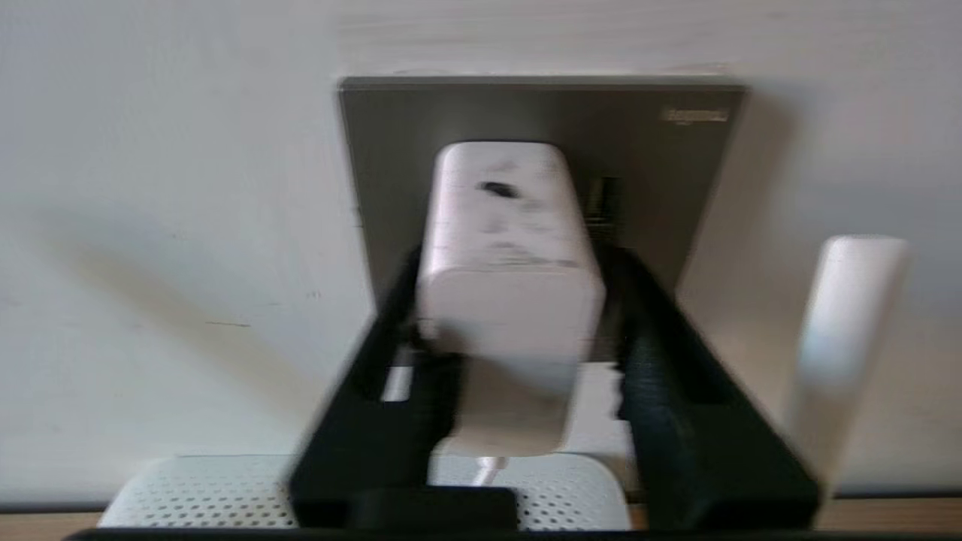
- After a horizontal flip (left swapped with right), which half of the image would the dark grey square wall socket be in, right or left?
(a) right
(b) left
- (b)
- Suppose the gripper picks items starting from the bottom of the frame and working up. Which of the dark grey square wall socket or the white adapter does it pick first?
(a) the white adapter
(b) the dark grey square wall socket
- (a)
